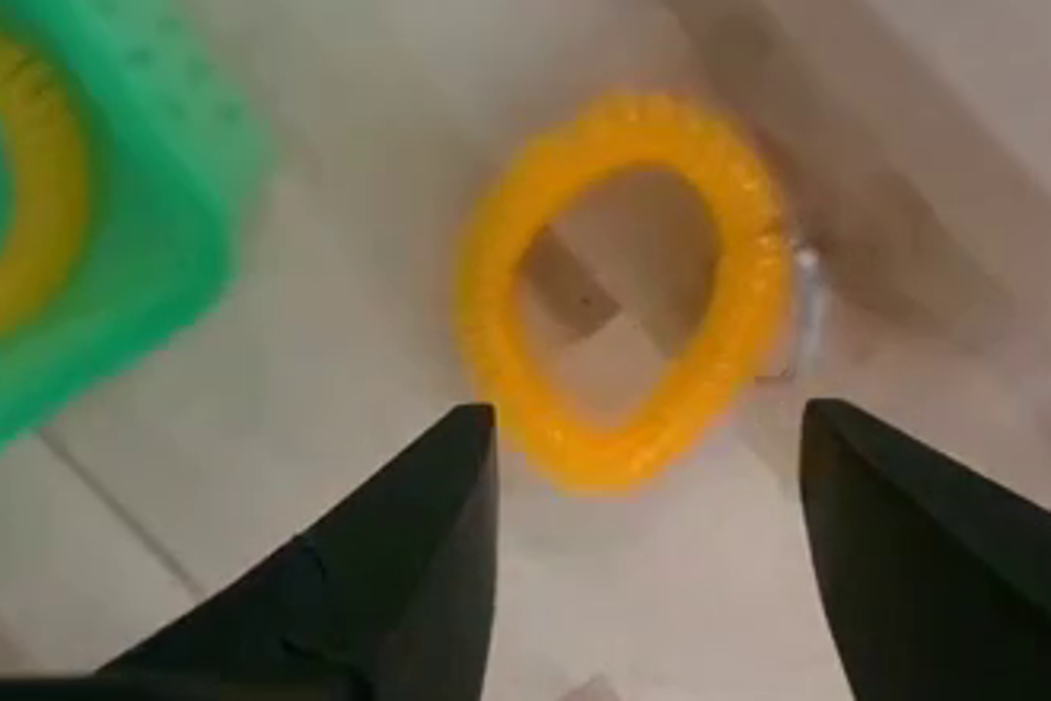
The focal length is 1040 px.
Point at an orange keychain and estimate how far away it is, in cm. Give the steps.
Position in the image: (651, 129)
Edge pixels: (510, 169), (735, 394)
Span in pixels = sqrt((735 - 510)^2 + (394 - 169)^2) = 318 px
Real span: about 4.5 cm
Distance = focal length * real span / span in pixels = 1040 * 4.5 / 318 = 14.7 cm
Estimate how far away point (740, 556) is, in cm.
17.0
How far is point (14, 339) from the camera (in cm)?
16.3
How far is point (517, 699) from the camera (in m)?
0.179
